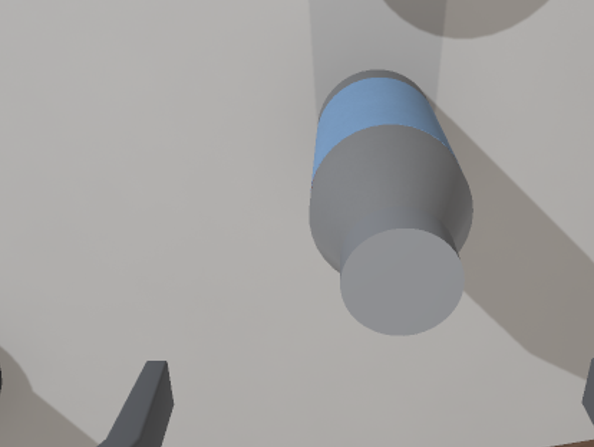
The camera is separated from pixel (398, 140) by 184 mm.
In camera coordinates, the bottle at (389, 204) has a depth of 168 mm.
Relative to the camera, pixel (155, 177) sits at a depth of 294 mm.
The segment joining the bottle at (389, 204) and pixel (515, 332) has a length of 180 mm.
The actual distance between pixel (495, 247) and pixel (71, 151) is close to 194 mm.
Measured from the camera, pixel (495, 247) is 298 mm away.
